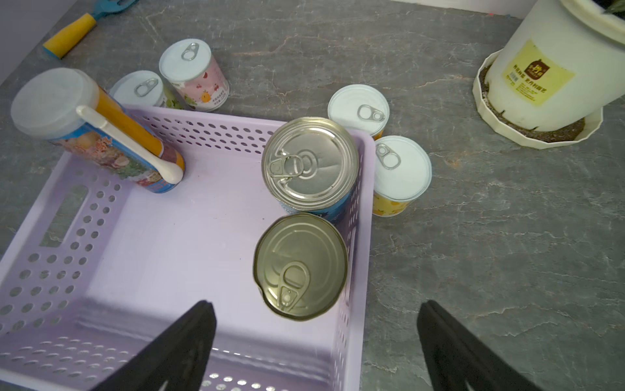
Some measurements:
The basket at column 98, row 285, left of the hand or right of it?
Left

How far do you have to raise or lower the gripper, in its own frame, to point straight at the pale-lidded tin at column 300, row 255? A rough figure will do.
Down 3 centimeters

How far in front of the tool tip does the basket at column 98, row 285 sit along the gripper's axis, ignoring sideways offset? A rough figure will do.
13 centimeters

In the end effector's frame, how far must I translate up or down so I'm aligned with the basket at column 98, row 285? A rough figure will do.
Down 13 centimeters

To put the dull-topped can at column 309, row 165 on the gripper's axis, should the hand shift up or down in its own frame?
Up

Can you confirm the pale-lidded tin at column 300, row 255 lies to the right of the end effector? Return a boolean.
False

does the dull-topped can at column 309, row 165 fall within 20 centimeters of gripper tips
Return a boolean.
True

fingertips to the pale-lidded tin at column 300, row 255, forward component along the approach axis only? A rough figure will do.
7 centimeters

